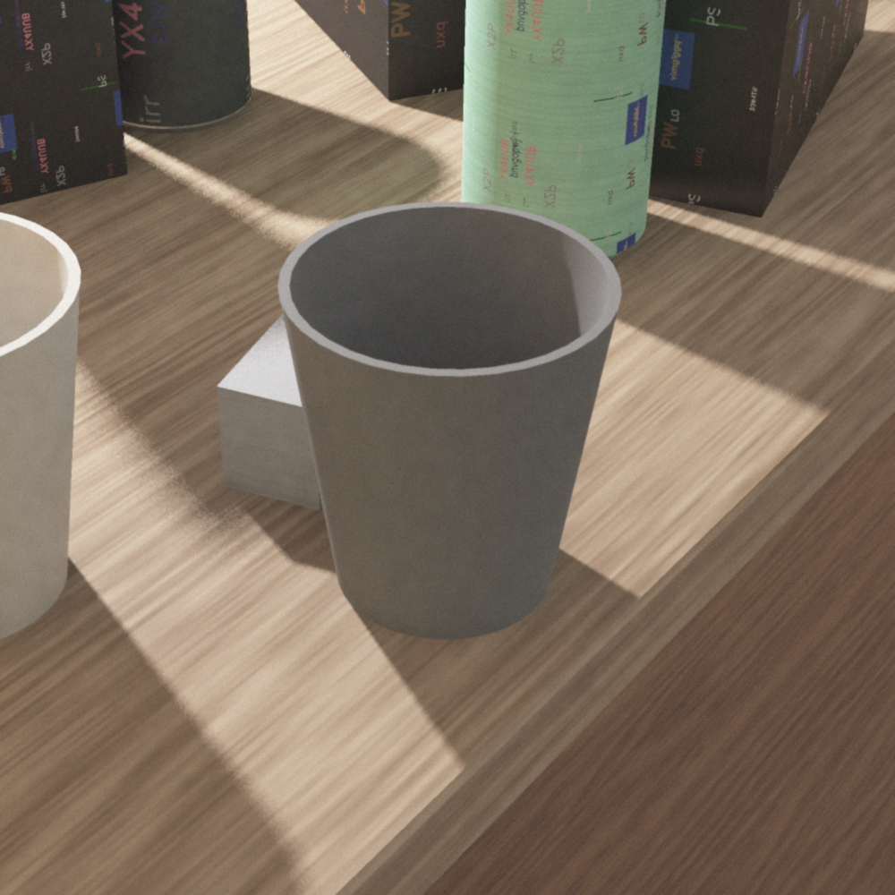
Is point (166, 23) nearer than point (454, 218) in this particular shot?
No

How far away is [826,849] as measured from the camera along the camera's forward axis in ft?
5.12

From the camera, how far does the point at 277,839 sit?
1.478ft

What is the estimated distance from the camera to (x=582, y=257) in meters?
0.50

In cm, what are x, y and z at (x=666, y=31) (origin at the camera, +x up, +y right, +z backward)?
(15.5, 8.2, -68.8)

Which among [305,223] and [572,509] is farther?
[305,223]

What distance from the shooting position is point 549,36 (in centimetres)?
62.1

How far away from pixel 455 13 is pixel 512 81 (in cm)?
16.1

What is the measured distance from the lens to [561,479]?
489mm

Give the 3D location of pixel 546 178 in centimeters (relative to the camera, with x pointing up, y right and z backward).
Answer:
(9.5, 3.5, -65.2)

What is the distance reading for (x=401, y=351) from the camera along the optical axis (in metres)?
0.53

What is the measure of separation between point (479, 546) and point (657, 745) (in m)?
1.21

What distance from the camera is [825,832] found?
157.7cm

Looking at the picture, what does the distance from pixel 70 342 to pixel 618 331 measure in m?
0.23

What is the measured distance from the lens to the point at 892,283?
67.6 centimetres

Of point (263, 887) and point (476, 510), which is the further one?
point (476, 510)

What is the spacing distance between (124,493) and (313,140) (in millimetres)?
248
